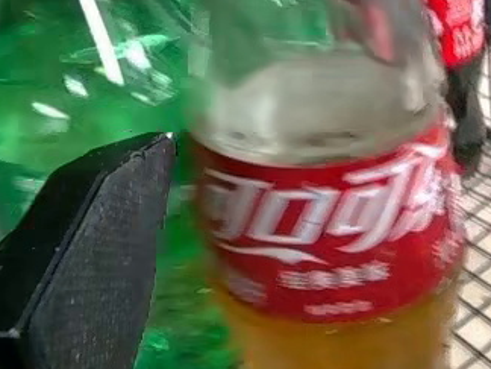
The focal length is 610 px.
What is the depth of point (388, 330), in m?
0.117
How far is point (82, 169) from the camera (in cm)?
8.0
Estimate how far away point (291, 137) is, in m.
0.105
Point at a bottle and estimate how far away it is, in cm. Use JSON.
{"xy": [331, 220], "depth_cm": 10.6}
